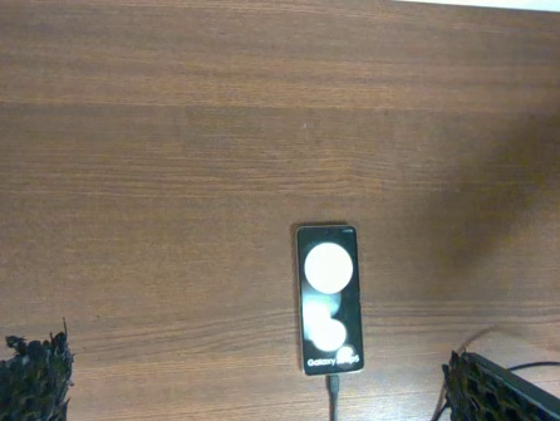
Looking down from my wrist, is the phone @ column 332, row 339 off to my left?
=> No
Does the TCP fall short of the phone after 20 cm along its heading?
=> Yes
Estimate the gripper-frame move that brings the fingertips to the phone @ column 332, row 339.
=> Right 7.3 cm / down 24.2 cm / forward 28.3 cm
